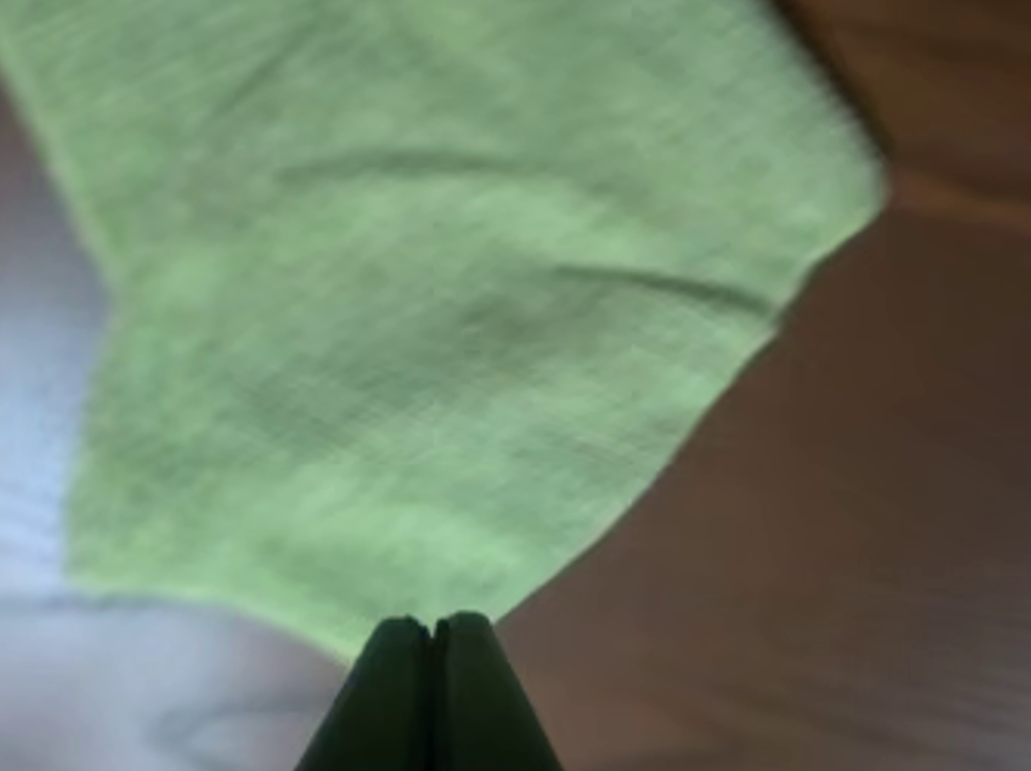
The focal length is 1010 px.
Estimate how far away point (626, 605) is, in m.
0.323
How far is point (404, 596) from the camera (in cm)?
31.6
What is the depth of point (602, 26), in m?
0.265
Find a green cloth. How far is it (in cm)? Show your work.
Position in the image: (450, 137)
Edge pixels: (88, 246), (824, 90)
Span in pixels = √((824 − 88)² + (246 − 90)²) = 752 px
True span ≈ 21.4 cm
Distance = focal length × true span / span in pixels = 1010 × 21.4 / 752 = 28.7 cm
